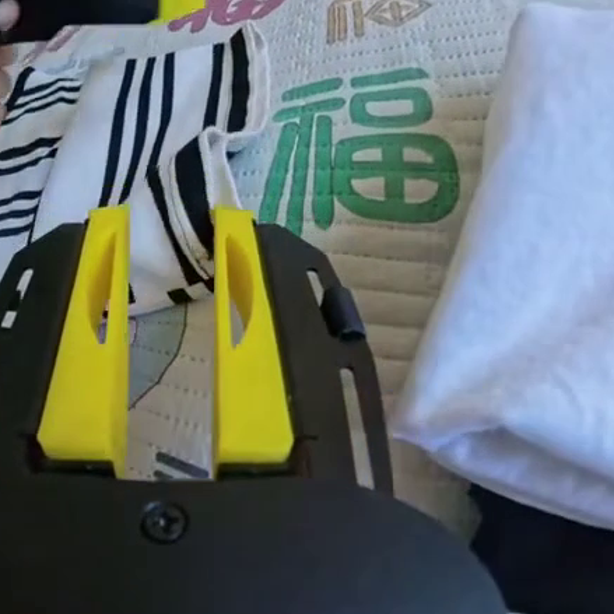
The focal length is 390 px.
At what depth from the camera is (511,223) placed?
96mm

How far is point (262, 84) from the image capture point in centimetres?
20.9

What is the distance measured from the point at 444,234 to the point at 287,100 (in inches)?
4.83

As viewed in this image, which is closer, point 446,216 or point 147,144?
point 446,216

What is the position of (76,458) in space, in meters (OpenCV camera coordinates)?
(-0.036, 0.027, 0.056)

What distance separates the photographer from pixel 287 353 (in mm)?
81

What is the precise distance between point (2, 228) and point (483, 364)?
12.75 inches

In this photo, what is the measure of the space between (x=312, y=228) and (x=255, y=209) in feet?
0.106

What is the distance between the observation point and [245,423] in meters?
0.069

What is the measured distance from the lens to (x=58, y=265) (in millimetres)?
79

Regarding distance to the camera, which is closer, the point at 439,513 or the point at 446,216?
the point at 439,513

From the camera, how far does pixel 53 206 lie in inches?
8.38

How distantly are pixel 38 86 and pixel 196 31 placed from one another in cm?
18.7

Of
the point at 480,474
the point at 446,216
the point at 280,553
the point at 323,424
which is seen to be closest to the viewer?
the point at 280,553

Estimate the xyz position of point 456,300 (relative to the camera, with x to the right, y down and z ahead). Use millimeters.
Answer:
(36, -1, 96)

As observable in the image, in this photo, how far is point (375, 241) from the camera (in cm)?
17.0

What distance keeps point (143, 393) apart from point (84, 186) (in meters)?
0.143

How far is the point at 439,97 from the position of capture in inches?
7.29

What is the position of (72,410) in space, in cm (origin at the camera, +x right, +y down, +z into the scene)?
(-3.9, 2.0, 6.0)

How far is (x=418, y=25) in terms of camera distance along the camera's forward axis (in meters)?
0.206

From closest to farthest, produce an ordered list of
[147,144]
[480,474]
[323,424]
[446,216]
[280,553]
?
[280,553] < [323,424] < [480,474] < [446,216] < [147,144]

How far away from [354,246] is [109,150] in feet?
0.572
